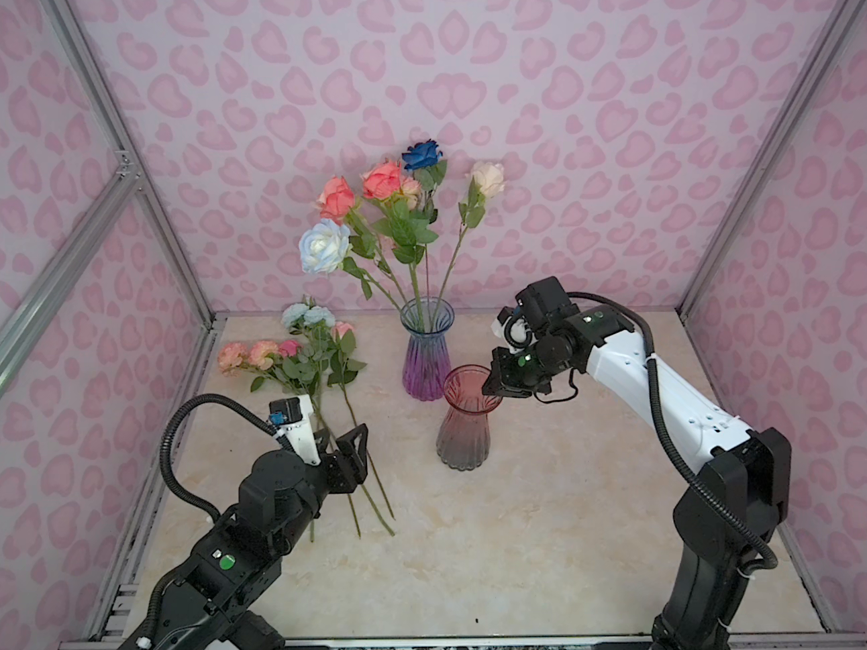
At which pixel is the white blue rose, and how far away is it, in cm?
(323, 247), 70.4 cm
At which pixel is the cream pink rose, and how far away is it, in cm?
(487, 178), 86.8 cm
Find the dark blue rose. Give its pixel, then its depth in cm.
(425, 158), 87.0 cm
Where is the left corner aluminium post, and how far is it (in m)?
(81, 45), 0.790 m
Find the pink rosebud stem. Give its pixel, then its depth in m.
(345, 369), 1.106 m
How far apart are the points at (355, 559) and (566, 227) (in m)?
0.791
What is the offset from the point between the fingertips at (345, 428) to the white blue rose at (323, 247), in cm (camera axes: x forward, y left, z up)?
-3.9, 2.6, 26.1
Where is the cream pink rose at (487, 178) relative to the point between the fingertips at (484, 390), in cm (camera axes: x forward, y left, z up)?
1.7, -0.7, 36.5
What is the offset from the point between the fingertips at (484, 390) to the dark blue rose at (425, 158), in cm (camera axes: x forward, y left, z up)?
1.9, 10.1, 40.1
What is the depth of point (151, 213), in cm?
101.5
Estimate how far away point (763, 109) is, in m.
0.896
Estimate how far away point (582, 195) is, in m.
1.032
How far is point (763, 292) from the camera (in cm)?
100.8
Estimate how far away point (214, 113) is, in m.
0.904
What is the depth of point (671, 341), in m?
1.180
